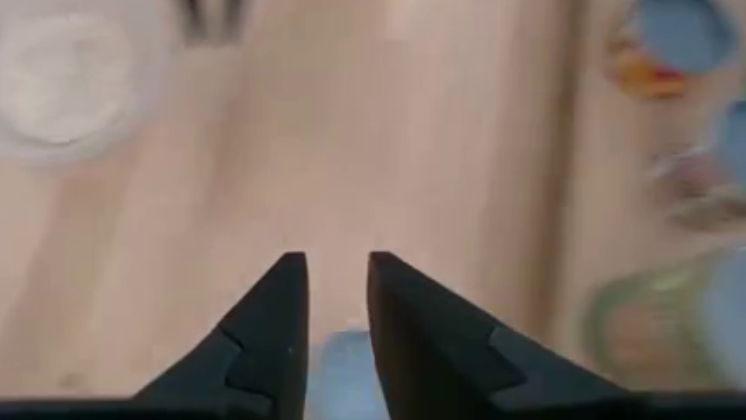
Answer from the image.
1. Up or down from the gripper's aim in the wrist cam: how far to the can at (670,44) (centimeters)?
1.8 cm up.
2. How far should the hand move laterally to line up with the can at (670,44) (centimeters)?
21.7 cm right.
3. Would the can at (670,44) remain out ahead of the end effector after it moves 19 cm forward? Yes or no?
Yes.
